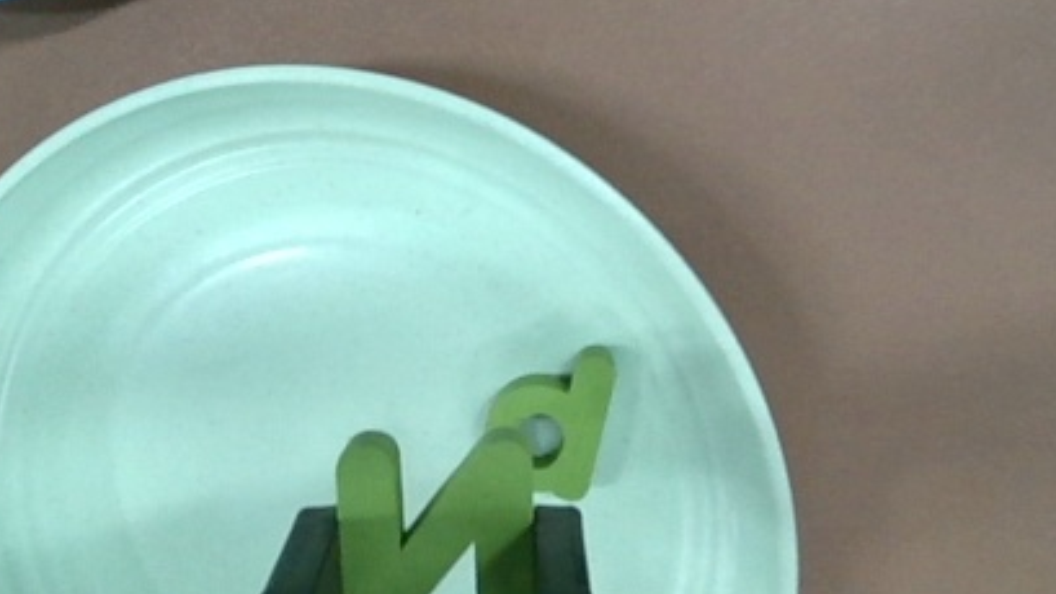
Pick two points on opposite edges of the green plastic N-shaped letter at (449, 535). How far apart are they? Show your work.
Physical size ~ 2.8 cm
Endpoints: (342, 537), (531, 534)
Size in pixels = sqrt((531 - 342)**2 + (537 - 534)**2) = 189 px
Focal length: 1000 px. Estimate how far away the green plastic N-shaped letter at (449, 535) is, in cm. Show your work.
Distance = focal length * physical size / size in pixels = 1000 * 2.8 / 189 = 14.8 cm
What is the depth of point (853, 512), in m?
0.214
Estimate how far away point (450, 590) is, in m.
0.227
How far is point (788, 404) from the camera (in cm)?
21.4
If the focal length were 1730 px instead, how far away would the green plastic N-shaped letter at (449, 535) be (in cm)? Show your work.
Distance = focal length * physical size / size in pixels = 1730 * 2.8 / 189 = 25.6 cm
